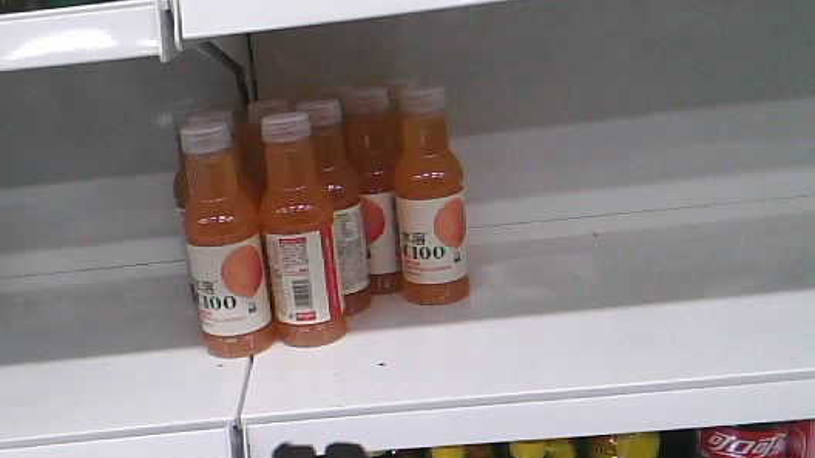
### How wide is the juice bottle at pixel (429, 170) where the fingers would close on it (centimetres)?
5.8 centimetres

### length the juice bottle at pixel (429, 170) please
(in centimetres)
19.9 centimetres

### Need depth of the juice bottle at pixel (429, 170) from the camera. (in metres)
0.684 metres

